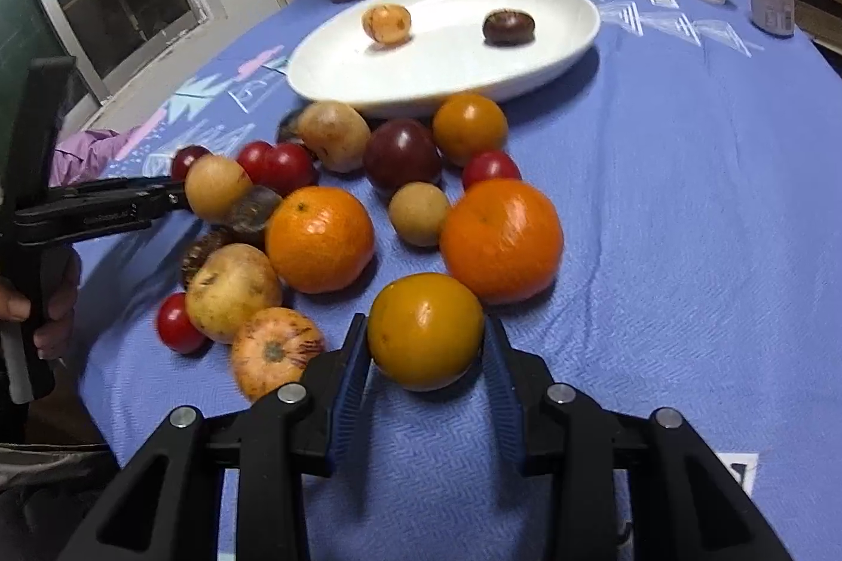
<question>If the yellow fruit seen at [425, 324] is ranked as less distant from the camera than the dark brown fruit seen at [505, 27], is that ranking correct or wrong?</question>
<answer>Correct</answer>
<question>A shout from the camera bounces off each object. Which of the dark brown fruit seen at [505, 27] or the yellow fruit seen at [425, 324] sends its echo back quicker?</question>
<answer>The yellow fruit</answer>
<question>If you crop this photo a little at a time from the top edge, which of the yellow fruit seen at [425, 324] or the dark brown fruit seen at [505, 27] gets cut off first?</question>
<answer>The dark brown fruit</answer>
